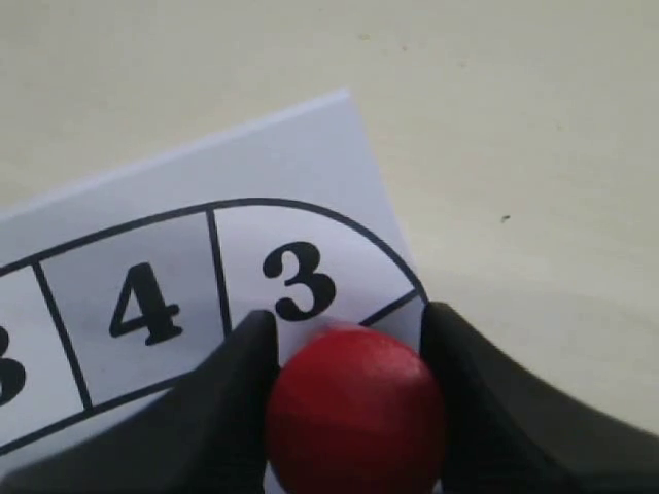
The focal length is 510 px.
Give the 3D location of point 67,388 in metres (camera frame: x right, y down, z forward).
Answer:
(-0.073, 0.045, 0.143)

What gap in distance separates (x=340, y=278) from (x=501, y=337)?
5.1 cm

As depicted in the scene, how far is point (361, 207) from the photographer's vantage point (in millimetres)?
154

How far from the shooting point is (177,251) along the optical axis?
0.150 meters

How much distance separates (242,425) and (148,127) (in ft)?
0.340

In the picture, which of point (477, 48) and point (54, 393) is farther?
point (477, 48)

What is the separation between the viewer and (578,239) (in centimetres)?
15.6

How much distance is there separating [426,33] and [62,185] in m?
0.122

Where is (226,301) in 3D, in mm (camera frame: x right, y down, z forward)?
(-30, 22, 148)

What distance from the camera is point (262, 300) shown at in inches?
5.84

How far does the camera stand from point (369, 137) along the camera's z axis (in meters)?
0.158

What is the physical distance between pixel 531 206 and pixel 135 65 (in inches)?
5.11

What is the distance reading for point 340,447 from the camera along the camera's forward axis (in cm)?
9.4

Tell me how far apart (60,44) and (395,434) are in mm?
149

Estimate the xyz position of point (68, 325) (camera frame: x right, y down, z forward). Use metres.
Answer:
(-0.074, 0.028, 0.145)

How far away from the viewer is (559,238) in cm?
15.6

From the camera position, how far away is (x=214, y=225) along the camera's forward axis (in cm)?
15.1

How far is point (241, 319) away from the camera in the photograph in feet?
0.483
